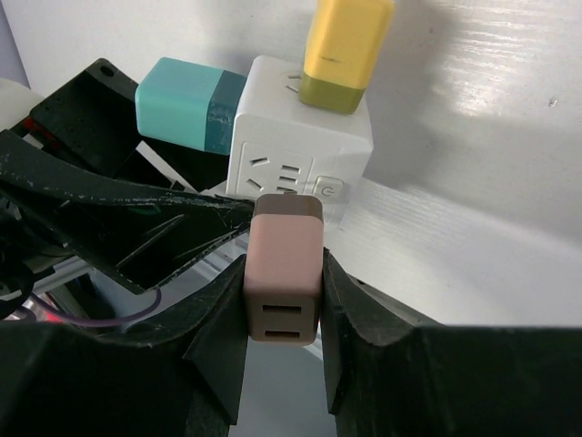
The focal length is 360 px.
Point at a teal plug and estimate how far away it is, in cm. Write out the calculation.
Pixel: (186, 102)
Opposite edges: (177, 144), (195, 63)
Apparent size = √((195 - 177)² + (144 - 63)²) = 83 px
Actual size ≈ 3.9 cm
Depth = focal length · actual size / apparent size = 360 · 3.9 / 83 = 16.9 cm
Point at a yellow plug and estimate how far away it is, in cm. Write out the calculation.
Pixel: (348, 29)
Opposite edges: (307, 41), (375, 59)
Apparent size = √((375 - 307)² + (59 - 41)²) = 70 px
Actual size ≈ 2.7 cm
Depth = focal length · actual size / apparent size = 360 · 2.7 / 70 = 13.9 cm
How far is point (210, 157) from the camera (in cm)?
23.0
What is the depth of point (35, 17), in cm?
46.1
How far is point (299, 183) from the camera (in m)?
0.162
